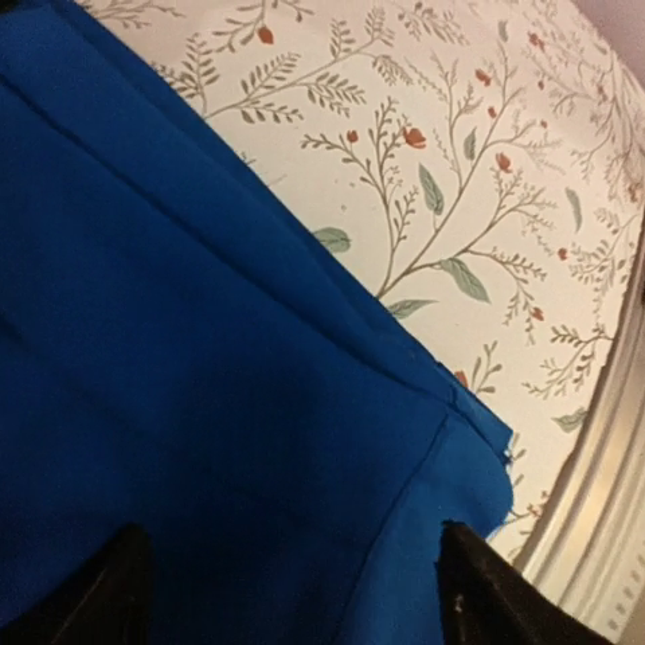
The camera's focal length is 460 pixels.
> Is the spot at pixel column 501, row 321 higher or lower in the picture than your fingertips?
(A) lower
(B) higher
(B) higher
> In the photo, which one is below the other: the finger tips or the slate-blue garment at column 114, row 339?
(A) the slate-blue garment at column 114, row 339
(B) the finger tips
(B) the finger tips
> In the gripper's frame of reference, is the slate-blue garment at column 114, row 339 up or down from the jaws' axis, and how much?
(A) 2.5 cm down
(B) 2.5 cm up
(B) 2.5 cm up
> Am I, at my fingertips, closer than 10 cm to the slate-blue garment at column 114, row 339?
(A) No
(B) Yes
(B) Yes
